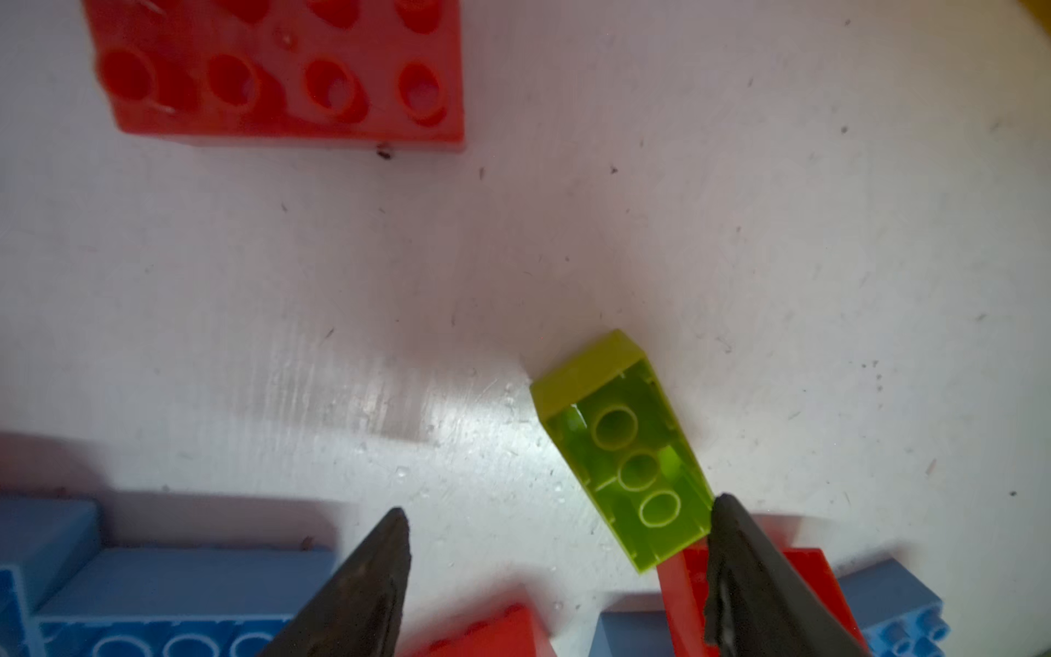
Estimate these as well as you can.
Length of the lime green lego @ (607, 418) (longest side)? Report lengths in mm. Digits only.
=> 67
Planning a pinch grasp on the lime green lego @ (607, 418): how wide is it? Report lengths in mm. Digits only.
=> 32
